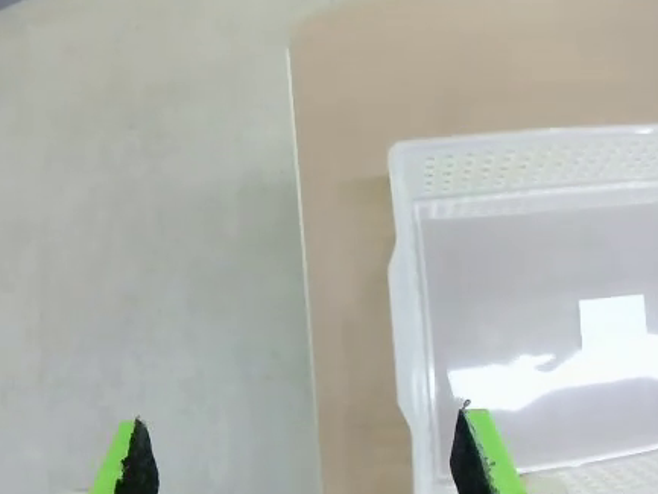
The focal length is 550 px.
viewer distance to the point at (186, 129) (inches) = 55
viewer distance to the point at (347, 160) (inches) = 15
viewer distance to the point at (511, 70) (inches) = 15
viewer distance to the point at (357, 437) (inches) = 14
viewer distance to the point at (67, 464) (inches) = 49
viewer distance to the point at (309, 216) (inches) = 15
